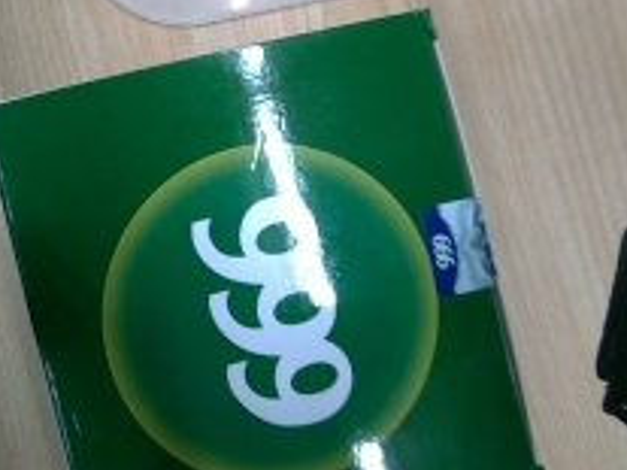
Can you see a green box? Return a boolean. -> True
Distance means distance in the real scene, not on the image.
Please determine how far apart the spot at pixel 77,95 and the spot at pixel 210,371 are. -> 0.048 m
